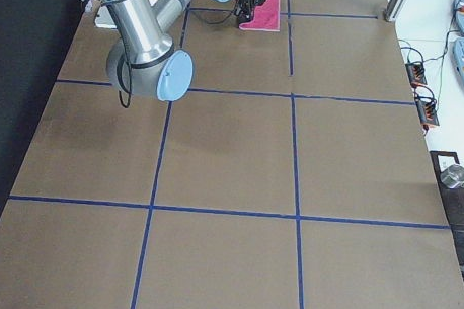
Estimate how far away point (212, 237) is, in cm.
97.8
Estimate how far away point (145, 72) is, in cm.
81.4
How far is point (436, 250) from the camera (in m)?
0.96
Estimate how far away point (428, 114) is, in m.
1.28
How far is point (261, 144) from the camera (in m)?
1.14
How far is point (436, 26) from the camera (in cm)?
158.0
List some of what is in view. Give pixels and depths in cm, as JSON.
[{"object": "metal cup", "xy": [451, 177], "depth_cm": 108.1}, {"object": "black tray", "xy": [457, 202], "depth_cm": 107.1}]
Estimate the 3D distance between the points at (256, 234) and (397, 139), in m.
0.53
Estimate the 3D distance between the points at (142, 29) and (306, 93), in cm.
66.9
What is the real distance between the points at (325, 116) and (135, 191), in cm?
62.8
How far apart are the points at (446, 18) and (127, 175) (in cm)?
146.8
